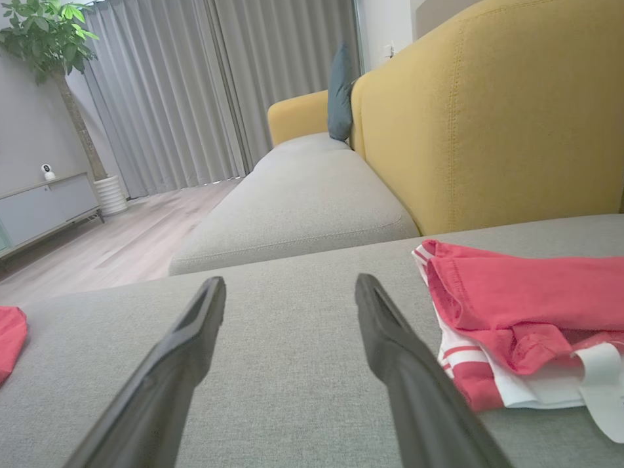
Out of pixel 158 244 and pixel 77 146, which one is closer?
pixel 158 244

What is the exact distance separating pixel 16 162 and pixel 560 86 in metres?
3.445

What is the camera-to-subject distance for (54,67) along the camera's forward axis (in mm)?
2817

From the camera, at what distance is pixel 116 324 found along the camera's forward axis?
36.9cm

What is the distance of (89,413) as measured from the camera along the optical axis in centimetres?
24.2

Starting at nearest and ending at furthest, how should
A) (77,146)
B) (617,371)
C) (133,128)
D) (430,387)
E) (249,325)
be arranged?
(430,387)
(617,371)
(249,325)
(77,146)
(133,128)

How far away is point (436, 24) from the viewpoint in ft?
4.534

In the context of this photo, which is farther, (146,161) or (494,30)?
(146,161)

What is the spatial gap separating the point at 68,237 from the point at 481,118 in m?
3.186

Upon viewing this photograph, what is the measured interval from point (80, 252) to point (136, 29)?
2.579m

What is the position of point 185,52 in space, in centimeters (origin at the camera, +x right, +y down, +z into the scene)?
(-132.7, -190.9, 341.9)

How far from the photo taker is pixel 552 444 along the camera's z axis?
0.175 metres

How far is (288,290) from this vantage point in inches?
14.60

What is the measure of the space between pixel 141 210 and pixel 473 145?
3267 mm

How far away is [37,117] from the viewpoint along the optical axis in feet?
9.015

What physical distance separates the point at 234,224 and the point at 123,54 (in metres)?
3.779

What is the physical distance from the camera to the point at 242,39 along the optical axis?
3.392 metres

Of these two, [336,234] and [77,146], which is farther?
[77,146]

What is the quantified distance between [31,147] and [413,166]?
3.335 metres

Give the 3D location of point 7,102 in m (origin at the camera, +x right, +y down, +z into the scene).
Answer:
(-2.510, -1.098, 2.481)

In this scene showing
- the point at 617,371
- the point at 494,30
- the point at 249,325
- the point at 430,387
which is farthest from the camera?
the point at 494,30

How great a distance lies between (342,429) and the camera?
7.85 inches

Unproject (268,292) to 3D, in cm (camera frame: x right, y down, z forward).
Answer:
(-5.2, 6.9, 37.4)
